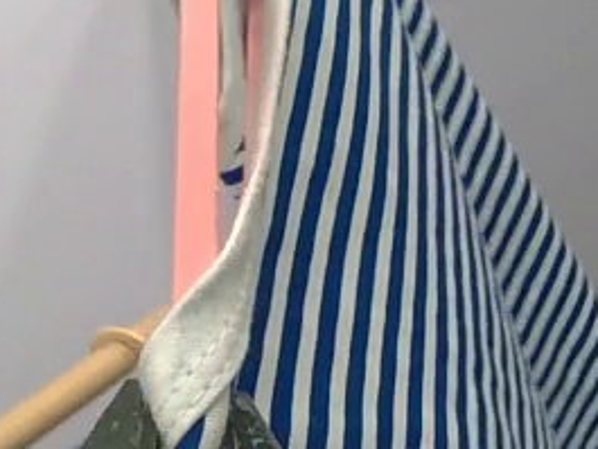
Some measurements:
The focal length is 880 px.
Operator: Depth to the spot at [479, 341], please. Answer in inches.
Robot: Looks like 8.1 in.
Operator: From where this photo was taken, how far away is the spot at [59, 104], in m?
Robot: It's 0.922 m away.
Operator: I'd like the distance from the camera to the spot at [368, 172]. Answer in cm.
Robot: The camera is 17.9 cm from the spot at [368, 172].
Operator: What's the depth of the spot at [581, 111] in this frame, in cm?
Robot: 90.7 cm from the camera.
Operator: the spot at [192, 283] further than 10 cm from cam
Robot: Yes
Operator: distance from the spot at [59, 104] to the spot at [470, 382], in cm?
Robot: That's roughly 79.8 cm.
